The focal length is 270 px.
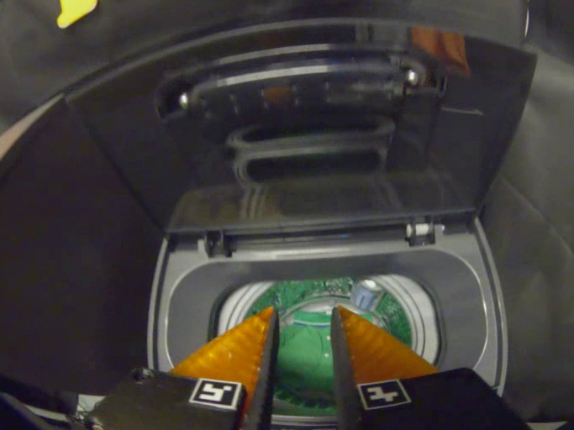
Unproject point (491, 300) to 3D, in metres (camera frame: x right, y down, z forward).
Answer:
(0.189, 0.096, 0.188)

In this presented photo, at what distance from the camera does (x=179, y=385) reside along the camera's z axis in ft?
0.204

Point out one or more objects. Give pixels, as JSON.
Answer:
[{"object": "top-loading washing machine", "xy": [186, 294]}]

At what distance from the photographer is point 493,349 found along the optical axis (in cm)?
16.4

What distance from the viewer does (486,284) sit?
197mm

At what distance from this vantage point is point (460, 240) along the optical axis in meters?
0.229

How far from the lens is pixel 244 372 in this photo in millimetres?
79

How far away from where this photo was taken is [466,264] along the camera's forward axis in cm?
20.3

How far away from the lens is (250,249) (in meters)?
0.273

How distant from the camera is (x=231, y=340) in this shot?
103 millimetres
